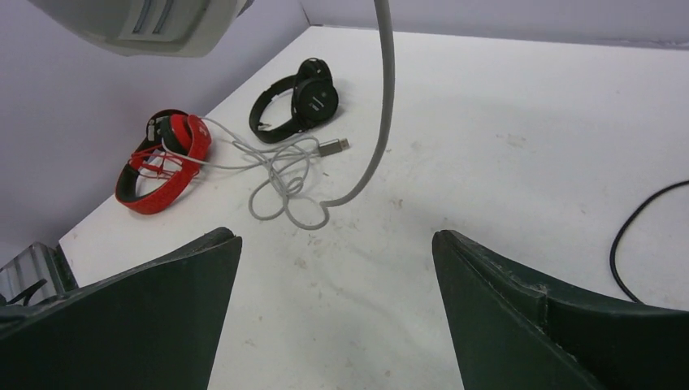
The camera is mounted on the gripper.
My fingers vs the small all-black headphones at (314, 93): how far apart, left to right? left: 3.8 cm
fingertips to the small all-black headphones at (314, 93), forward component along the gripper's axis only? 38.8 cm
